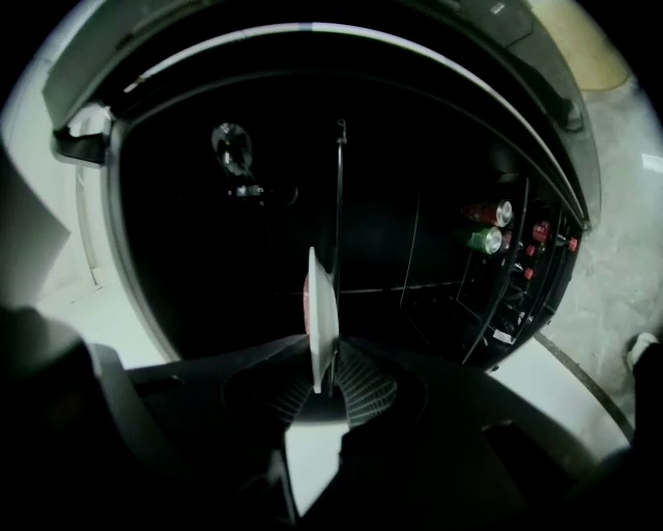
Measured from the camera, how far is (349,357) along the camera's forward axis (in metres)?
0.09

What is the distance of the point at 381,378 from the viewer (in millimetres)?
62

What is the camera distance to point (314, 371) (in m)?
0.09

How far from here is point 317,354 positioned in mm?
85

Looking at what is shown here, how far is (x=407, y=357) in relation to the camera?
0.06 meters

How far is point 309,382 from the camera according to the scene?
0.08m
